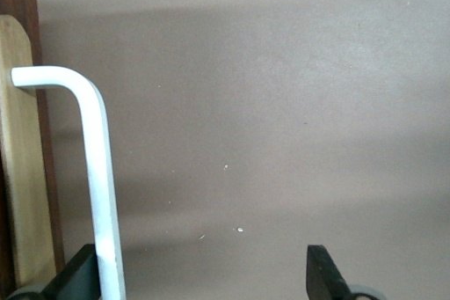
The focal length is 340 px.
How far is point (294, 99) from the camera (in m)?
0.29
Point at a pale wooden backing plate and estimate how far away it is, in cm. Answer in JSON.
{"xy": [10, 49], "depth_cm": 14.1}
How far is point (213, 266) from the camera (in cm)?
29.0
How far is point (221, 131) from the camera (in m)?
0.29
